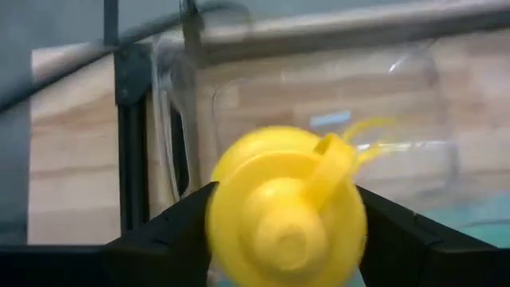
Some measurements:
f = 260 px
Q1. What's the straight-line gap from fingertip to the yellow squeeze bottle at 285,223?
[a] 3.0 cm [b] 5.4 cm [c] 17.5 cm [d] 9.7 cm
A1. a

